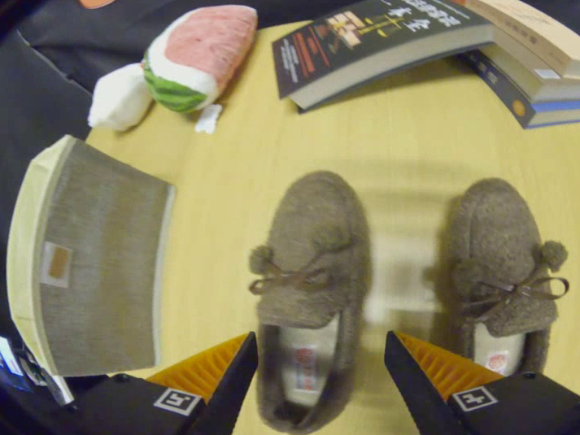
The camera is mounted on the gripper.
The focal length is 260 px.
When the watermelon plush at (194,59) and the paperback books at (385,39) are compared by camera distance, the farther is the watermelon plush.
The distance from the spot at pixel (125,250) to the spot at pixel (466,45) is forty-six centimetres.
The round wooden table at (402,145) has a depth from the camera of twenty-four centimetres.
